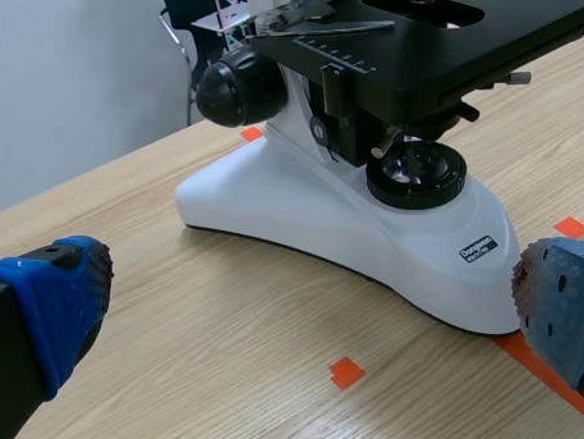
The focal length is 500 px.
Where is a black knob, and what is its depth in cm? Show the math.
Location: (240, 90)
Edge pixels: (197, 101), (281, 73)
Span in pixels = √((281 - 197)² + (101 - 73)²) = 89 px
True span ≈ 6.3 cm
Distance from the camera = focal length × true span / span in pixels = 500 × 6.3 / 89 = 35.4 cm
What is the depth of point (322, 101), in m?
0.33
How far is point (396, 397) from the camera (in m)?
0.31
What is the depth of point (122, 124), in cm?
147.5
